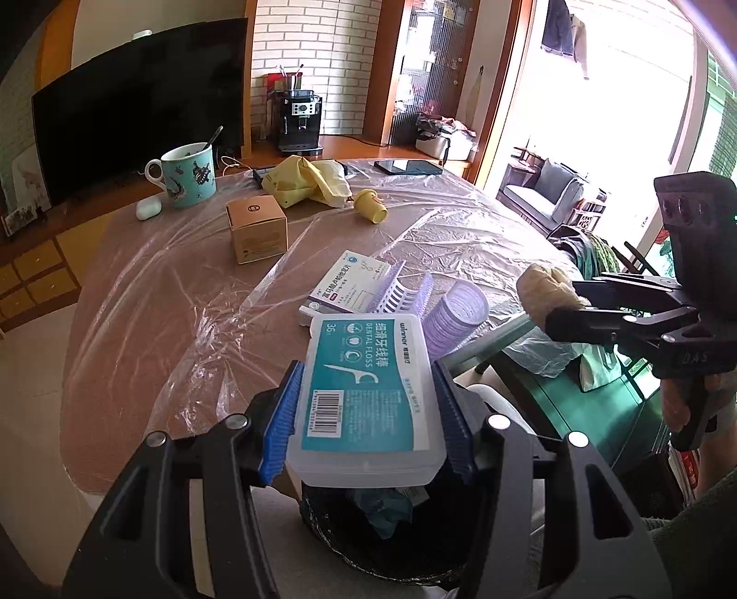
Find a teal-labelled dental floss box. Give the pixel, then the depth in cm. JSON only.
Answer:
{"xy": [363, 396], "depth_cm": 10.0}

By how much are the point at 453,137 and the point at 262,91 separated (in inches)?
47.15

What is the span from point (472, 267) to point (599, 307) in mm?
186

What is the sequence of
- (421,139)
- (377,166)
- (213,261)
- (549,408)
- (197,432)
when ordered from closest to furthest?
(197,432) < (213,261) < (377,166) < (549,408) < (421,139)

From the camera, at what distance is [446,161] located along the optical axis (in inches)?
62.96

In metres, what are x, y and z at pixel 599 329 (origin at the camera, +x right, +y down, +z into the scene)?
(0.119, 0.015, 0.107)

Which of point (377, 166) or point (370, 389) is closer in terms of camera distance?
point (370, 389)

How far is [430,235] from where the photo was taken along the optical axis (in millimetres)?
362

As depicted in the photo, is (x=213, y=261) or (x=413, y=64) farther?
(x=413, y=64)

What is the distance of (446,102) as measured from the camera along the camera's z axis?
1577mm

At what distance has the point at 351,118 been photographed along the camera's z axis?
1680mm

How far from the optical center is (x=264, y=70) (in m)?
1.18

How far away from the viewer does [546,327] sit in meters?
0.13

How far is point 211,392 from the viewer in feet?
0.57

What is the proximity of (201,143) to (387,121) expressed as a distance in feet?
5.02

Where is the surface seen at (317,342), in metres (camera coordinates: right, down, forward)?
(-0.021, 0.019, 0.123)

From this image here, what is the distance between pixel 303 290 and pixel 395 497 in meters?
0.33

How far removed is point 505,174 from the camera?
2.11 metres
